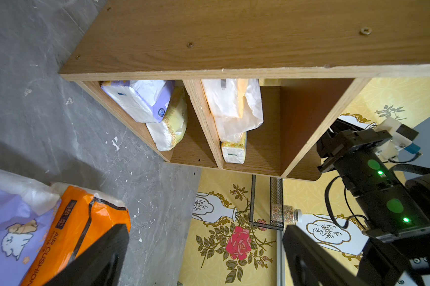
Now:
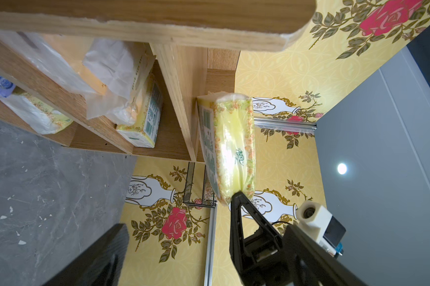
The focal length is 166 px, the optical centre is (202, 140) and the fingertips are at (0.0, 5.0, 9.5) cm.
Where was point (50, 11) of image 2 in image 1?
[287, 64]
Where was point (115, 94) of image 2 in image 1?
[251, 117]
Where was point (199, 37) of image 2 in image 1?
[406, 71]
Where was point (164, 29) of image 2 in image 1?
[379, 68]
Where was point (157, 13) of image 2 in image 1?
[371, 58]
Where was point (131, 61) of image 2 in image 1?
[259, 90]
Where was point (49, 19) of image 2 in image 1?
[286, 70]
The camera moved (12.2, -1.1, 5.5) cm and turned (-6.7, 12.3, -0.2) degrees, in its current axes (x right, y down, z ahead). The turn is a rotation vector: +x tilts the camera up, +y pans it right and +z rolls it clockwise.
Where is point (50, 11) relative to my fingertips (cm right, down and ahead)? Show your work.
Match in image 1: (287, 64)
Lens distortion: small
Without the rotation = (287, 64) rotated by (6.7, -12.3, 0.2) degrees = (250, 47)
Shift in x = 250 - 50 = 200 px
Pixels from centre = 250 - 202 = 48 px
Depth = (focal length * move right - pixels from centre * move ahead) / shift = (166 * 12.2 - 48 * 5.5) / 200 = (2025.2 - 264) / 200 = 1761.2 / 200 = 8.8 cm
Right of the camera: about -8.2 cm
Down from the camera: about -6.5 cm
Offset = (right, down, depth) - fingertips = (-8.2, -6.5, 8.8) - (0.0, 5.0, 9.5) = (-8.2, -11.5, -0.7) cm
Is that point where the fingertips would close? no
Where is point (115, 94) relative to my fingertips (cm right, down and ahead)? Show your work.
Match in image 1: (251, 117)
Lens distortion: small
Without the rotation = (251, 117) rotated by (6.7, -12.3, 0.2) degrees = (215, 98)
Shift in x = 215 - 115 = 100 px
Pixels from centre = 215 - 202 = 13 px
Depth = (focal length * move right - pixels from centre * move ahead) / shift = (166 * 12.2 - 13 * 5.5) / 100 = (2025.2 - 71.5) / 100 = 1953.7 / 100 = 19.5 cm
Right of the camera: about -10.2 cm
Down from the camera: about -5.1 cm
Offset = (right, down, depth) - fingertips = (-10.2, -5.1, 19.5) - (0.0, 5.0, 9.5) = (-10.2, -10.1, 10.0) cm
Is that point where the fingertips would close? no
